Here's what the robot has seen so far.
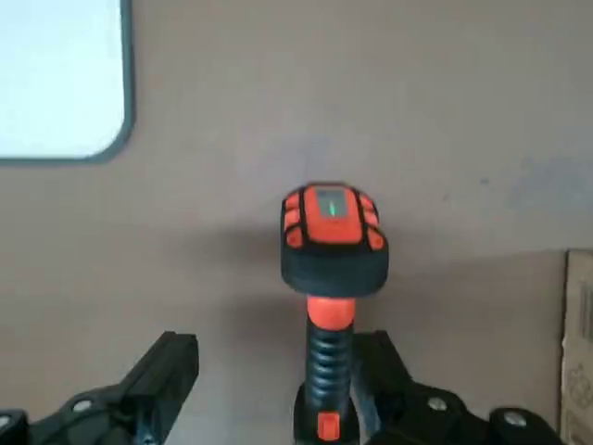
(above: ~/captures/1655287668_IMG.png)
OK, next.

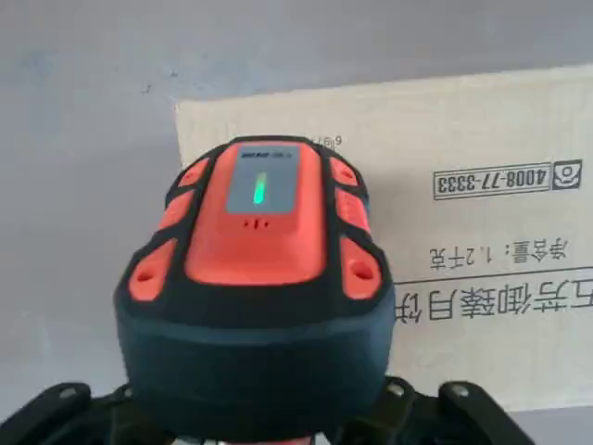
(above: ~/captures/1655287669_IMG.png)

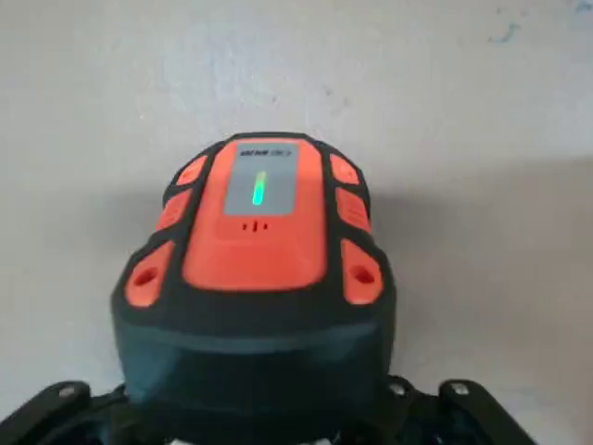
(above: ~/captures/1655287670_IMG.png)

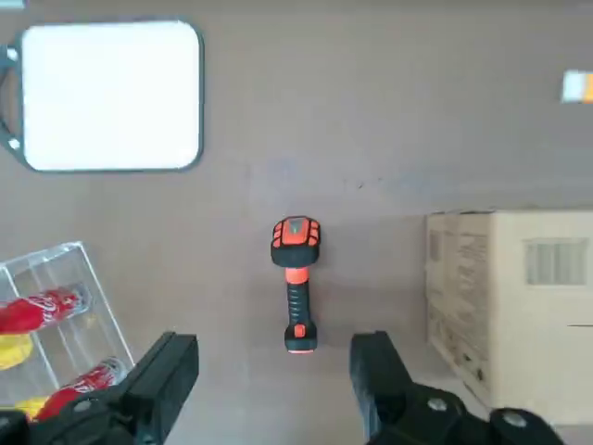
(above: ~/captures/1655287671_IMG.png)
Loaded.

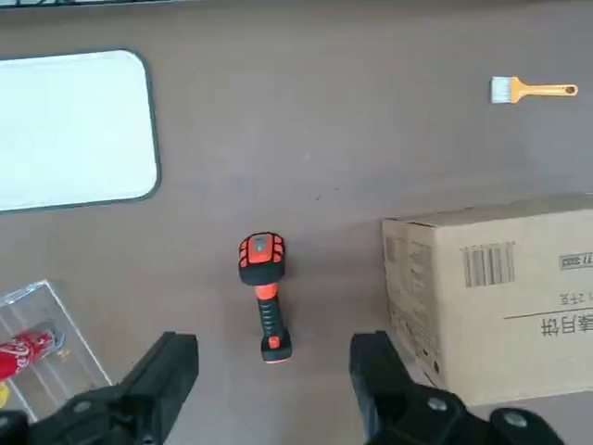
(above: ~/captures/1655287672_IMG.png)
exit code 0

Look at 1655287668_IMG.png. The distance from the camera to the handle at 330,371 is 0.233 metres.
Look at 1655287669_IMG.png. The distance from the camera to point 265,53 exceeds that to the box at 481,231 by 0.196 metres.
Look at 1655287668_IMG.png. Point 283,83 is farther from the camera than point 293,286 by 0.073 metres.
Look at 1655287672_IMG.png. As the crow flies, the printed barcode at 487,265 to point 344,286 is 0.273 metres.
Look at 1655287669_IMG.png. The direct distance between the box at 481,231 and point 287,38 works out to 0.302 metres.
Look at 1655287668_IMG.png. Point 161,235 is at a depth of 0.299 metres.
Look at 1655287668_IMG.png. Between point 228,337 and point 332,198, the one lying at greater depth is point 228,337.
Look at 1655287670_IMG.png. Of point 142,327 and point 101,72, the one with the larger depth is point 101,72.
